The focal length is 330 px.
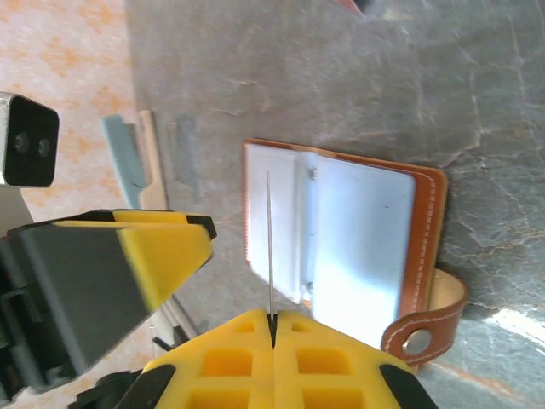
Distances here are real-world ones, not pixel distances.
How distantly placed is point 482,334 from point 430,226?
1.82 inches

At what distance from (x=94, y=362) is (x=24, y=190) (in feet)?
1.79

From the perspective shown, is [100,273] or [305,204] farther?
[305,204]

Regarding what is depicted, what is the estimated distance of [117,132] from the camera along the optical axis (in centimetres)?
44.2

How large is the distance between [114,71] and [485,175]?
0.61 m

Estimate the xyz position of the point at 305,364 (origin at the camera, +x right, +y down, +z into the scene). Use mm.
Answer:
(6, 33, 68)

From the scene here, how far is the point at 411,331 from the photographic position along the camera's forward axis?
110 millimetres

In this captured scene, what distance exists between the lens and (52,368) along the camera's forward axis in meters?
0.13

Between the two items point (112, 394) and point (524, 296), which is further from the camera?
point (112, 394)

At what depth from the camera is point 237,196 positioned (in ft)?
0.93

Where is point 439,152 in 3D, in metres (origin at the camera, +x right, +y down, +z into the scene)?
(0.065, -0.020, 0.131)

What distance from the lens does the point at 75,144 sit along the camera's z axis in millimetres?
561

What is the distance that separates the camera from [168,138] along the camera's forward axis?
42.4cm

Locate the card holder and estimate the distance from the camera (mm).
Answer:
[366,239], 154 mm

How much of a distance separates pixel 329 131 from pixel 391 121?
0.04m

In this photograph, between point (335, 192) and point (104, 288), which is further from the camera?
point (335, 192)

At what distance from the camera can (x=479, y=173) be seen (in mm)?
120

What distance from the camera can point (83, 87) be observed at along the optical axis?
0.55m
